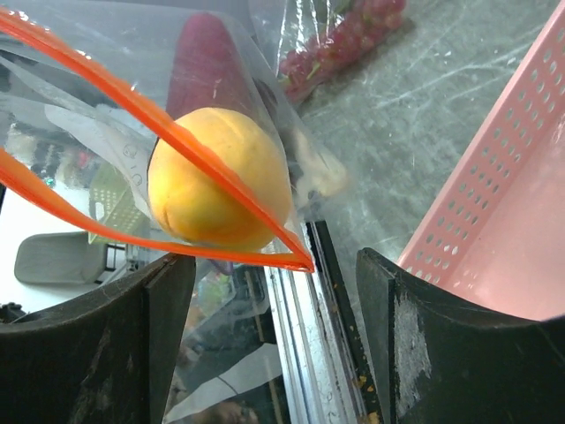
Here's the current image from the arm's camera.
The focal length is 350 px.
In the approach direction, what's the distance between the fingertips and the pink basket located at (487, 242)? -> I'd say 0.084 meters.
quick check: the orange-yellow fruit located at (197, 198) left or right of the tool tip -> Left, judging by the image.
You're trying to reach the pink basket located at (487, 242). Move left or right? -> It's right for the pink basket located at (487, 242).
